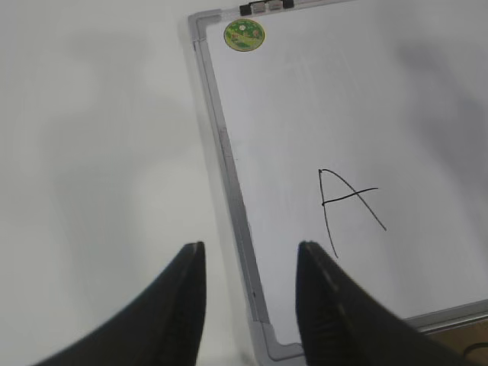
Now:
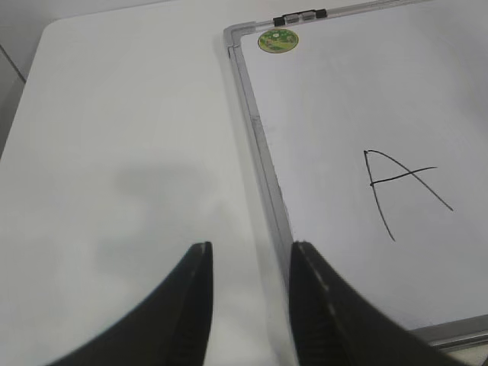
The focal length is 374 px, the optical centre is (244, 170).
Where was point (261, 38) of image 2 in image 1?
[227, 30]
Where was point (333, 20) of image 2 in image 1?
[300, 12]
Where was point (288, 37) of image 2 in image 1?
[254, 32]
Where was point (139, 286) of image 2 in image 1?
[120, 299]
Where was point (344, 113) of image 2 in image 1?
[304, 127]
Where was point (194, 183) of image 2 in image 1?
[164, 197]
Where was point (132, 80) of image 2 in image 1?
[93, 73]
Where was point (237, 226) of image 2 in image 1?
[205, 242]
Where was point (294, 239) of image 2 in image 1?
[255, 255]
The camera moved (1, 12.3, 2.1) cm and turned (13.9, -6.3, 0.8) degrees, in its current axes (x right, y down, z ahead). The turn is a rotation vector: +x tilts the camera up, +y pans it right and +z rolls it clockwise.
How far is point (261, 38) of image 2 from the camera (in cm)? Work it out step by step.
In image 1: (227, 30)
Lens distortion: small
Corrected for the turn = (227, 30) rotated by (-13.9, 6.3, -0.8) degrees = (267, 127)
Shift in y = 127 - 38 = 89 px
Pixels from centre = 127 - 170 = -43 px
Depth = (focal length * move down - pixels from centre * move ahead) / shift = (374 * 12.3 - (-43) * 2.1) / 89 = (4600.2 - (-90.3)) / 89 = 4690.5 / 89 = 52.7 cm
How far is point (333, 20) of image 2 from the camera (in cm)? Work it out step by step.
In image 1: (300, 12)
Lens distortion: small
Corrected for the turn = (300, 12) rotated by (-13.9, 6.3, -0.8) degrees = (336, 108)
Shift in y = 108 - 20 = 88 px
Pixels from centre = 108 - 170 = -62 px
Depth = (focal length * move down - pixels from centre * move ahead) / shift = (374 * 12.3 - (-62) * 2.1) / 88 = (4600.2 - (-130.2)) / 88 = 4730.4 / 88 = 53.8 cm
